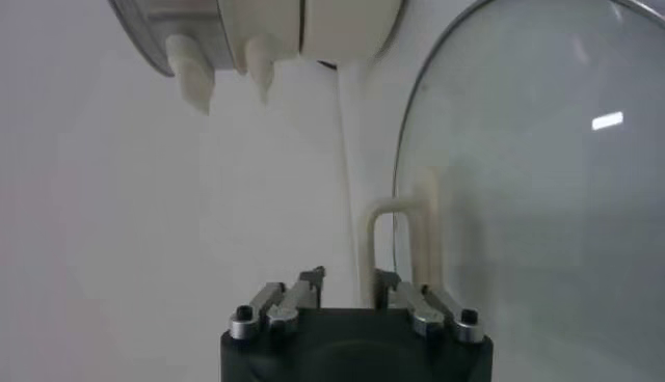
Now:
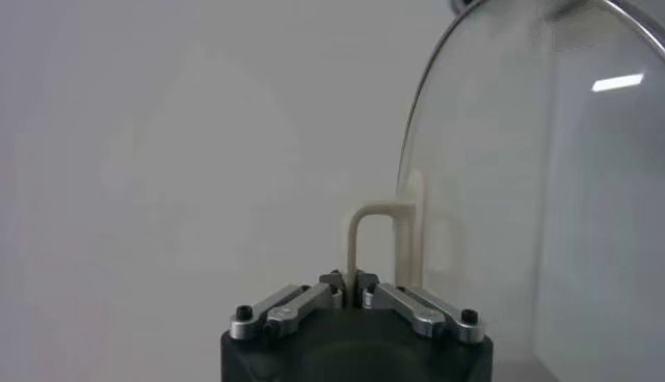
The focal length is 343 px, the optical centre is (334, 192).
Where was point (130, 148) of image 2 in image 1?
out of view
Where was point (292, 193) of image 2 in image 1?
[89, 265]
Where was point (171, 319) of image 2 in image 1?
out of view
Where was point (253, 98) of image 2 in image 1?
[36, 169]
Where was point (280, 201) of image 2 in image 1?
[75, 277]
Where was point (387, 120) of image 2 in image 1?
[185, 178]
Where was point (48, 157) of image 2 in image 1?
out of view
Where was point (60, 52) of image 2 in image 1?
out of view
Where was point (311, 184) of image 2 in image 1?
[110, 252]
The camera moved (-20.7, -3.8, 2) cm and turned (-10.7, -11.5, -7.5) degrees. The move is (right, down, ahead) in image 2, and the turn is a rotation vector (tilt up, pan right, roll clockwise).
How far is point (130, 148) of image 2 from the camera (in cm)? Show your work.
In image 1: out of view, so can't triangulate
Depth ≈ 61.0 cm
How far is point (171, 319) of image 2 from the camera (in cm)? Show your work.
In image 1: out of view, so can't triangulate
Depth ≈ 64.5 cm
